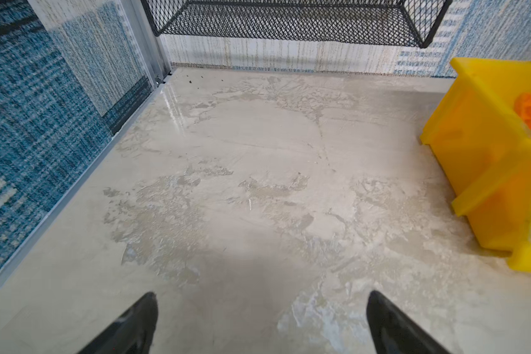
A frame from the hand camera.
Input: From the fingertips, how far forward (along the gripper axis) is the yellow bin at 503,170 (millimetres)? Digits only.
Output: 73
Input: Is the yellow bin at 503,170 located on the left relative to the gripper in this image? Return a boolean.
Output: False
